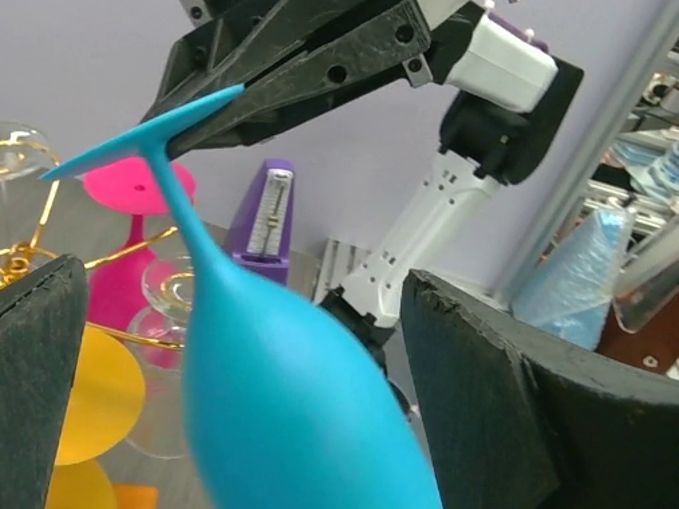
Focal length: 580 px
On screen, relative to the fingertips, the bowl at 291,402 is lower.
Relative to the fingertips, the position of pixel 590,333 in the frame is lower.
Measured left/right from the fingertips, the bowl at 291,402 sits 14 millimetres right.
